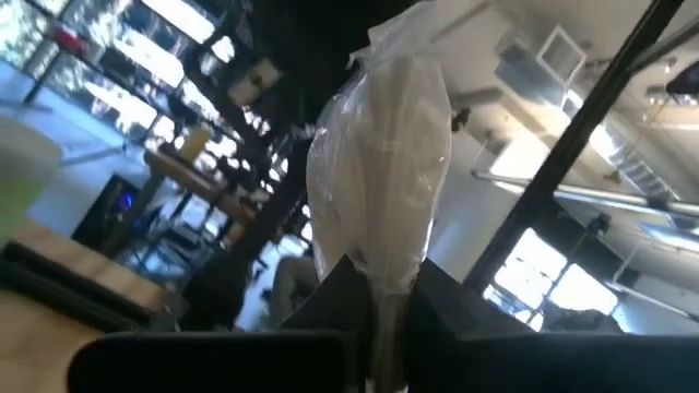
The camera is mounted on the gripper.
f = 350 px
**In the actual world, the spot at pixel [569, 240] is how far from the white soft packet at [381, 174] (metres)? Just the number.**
5.53

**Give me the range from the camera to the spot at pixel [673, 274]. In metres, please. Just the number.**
4.24

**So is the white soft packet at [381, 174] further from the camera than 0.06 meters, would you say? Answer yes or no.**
Yes.

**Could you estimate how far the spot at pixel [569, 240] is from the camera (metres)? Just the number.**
4.74

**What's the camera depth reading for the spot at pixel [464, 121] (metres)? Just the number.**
4.71

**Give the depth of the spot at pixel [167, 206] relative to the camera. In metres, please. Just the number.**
2.71

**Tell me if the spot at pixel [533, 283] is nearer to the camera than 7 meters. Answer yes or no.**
Yes.

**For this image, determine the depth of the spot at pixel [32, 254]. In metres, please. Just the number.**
0.53

